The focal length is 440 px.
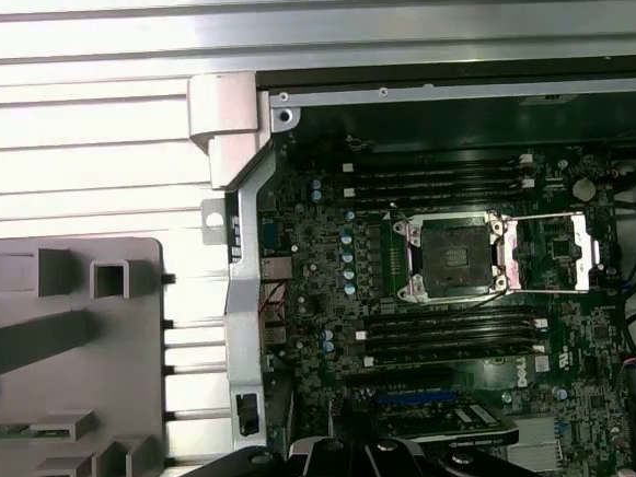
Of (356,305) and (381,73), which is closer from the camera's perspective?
(381,73)

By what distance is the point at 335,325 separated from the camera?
359 millimetres

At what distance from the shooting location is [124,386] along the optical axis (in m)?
0.369

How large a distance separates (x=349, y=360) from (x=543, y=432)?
172 mm

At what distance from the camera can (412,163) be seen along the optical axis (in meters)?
0.365

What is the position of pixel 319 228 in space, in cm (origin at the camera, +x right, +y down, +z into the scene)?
(0.1, -0.9, 36.4)

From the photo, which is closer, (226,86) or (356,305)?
(226,86)

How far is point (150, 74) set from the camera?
0.388 metres

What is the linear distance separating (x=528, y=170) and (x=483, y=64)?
162 millimetres

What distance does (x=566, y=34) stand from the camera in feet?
1.283

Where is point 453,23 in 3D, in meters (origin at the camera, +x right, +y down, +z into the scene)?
(0.123, -0.195, 0.392)

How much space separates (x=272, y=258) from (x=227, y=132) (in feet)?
0.443

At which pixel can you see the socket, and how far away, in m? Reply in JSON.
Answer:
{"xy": [451, 252], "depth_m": 0.361}

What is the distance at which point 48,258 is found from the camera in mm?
346

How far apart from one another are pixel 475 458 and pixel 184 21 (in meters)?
0.409

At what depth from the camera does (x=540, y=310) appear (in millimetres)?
362

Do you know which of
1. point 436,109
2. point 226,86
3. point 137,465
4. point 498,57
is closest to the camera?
point 226,86

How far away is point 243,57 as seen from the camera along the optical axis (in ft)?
1.276
